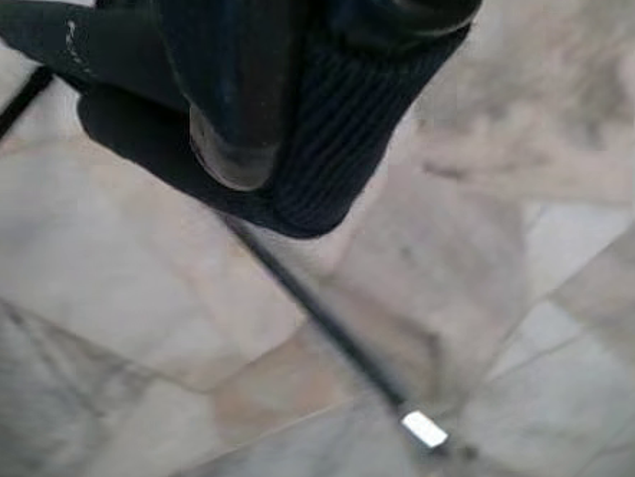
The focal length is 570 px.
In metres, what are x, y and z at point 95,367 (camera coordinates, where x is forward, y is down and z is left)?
(0.751, 0.171, 0.295)

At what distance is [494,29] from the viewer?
0.70 metres

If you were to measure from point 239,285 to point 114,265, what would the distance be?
0.16 m

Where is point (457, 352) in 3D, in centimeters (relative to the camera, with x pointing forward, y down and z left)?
(87.4, 16.8, -20.7)

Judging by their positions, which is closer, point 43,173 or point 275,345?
point 43,173

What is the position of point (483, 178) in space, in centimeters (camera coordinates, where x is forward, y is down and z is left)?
(77.2, -7.9, -21.8)

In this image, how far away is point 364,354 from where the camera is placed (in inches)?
21.33

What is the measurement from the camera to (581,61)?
2.431 ft

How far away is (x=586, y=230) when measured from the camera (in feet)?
2.79

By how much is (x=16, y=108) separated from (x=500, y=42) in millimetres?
552

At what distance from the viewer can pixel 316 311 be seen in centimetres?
57.1

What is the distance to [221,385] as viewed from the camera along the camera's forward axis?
80.1 centimetres

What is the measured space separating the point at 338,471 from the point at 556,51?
67.5 centimetres

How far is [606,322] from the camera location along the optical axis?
0.92 meters

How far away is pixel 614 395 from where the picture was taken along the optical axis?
38.58 inches

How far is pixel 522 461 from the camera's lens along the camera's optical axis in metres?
0.99

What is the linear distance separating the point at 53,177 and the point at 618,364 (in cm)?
88.6

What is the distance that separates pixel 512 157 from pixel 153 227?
0.47 m

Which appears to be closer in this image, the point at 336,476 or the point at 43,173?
the point at 43,173

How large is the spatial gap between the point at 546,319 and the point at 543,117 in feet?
1.02
